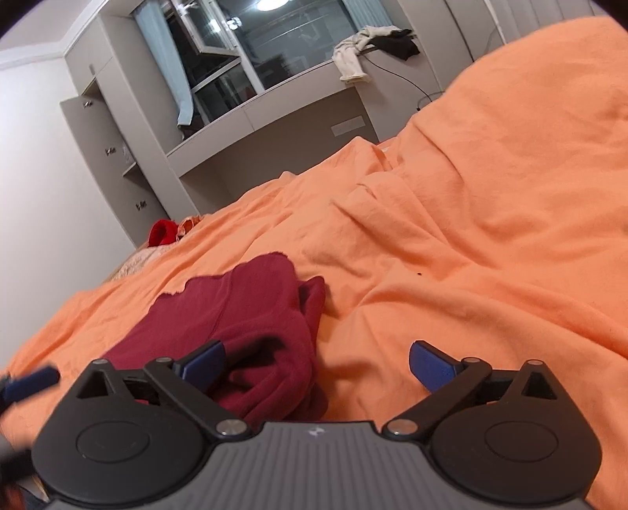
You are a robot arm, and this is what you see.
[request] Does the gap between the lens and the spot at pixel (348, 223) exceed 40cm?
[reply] no
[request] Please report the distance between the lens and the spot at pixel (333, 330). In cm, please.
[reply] 23.2cm
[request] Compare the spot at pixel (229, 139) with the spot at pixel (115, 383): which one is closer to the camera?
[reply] the spot at pixel (115, 383)
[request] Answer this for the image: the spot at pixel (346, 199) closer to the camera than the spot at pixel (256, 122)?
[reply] yes
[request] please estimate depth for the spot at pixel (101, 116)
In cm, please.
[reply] 172.9cm
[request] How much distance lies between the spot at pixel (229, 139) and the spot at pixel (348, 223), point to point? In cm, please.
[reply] 173.8cm
